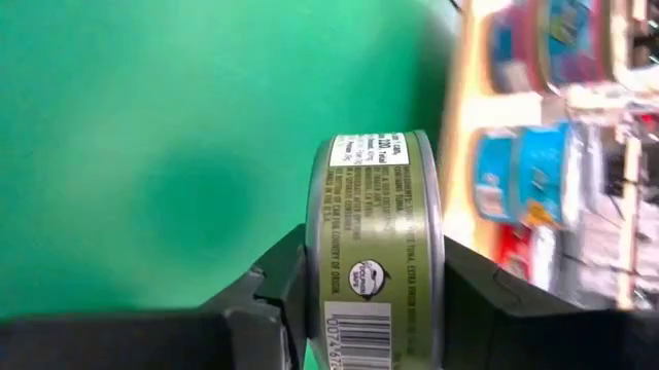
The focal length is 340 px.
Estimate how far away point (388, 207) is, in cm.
8.2
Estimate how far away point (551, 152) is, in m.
0.231
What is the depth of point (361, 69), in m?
0.243
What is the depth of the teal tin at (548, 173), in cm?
24.7
